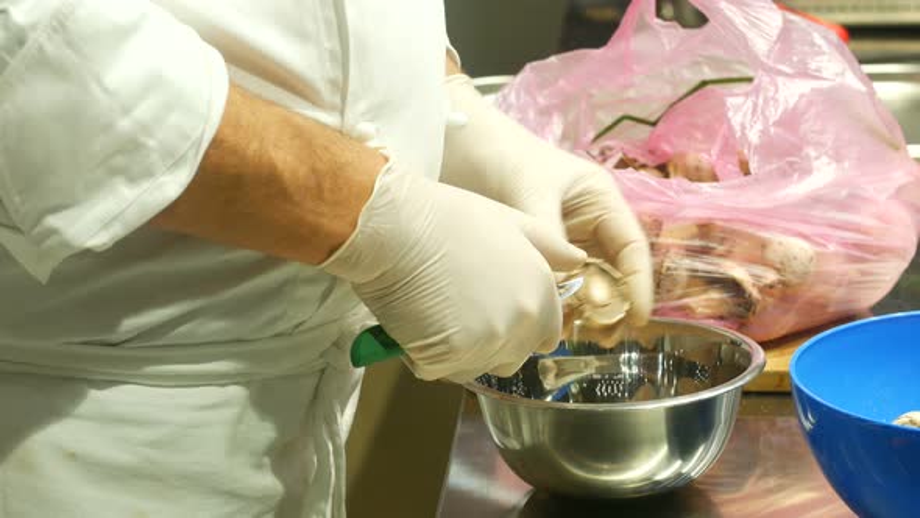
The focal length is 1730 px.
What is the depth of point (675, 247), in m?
1.468
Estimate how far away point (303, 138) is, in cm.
102.8
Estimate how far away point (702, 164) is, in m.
1.560
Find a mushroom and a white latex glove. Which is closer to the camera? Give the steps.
Mushroom: at (691, 167), depth ≈ 156.1 cm
White latex glove: at (454, 276), depth ≈ 111.2 cm
Depths: 111.2 < 156.1
Closer: white latex glove
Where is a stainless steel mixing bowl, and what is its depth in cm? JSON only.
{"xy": [626, 412], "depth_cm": 115.5}
